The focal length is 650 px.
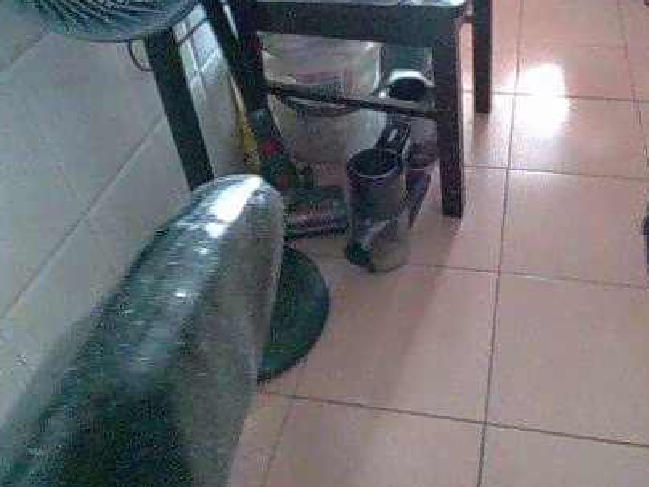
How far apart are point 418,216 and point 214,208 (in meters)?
1.020

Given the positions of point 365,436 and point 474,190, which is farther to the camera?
point 474,190

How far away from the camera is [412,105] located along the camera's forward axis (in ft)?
3.148

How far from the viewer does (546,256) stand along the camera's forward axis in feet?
3.255

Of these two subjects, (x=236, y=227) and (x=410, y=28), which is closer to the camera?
(x=236, y=227)

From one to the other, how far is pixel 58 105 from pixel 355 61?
1.525 ft

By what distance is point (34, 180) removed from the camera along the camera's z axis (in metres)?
0.750

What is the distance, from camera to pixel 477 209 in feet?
3.538

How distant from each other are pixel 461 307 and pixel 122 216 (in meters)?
0.491

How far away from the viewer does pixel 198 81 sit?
3.461ft

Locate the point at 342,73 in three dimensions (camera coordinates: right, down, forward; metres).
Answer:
(0.030, -0.277, 1.049)

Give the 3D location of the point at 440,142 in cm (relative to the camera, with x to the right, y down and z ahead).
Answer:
(17.7, -15.4, 97.6)

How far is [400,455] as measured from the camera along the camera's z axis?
84.1cm

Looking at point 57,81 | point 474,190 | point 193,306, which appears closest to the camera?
point 193,306

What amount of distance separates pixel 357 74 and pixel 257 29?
203 millimetres

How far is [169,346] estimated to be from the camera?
0.066 meters

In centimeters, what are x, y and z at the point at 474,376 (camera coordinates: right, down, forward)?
(20.4, 18.0, 88.7)

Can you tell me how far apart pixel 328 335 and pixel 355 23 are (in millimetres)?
442

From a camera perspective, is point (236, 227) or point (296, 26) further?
point (296, 26)

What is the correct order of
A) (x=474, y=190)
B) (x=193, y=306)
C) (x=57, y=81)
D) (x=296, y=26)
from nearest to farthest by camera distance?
1. (x=193, y=306)
2. (x=57, y=81)
3. (x=296, y=26)
4. (x=474, y=190)

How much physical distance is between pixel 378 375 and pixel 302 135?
0.441m

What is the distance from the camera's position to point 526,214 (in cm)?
105.3

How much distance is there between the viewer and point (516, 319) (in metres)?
0.930
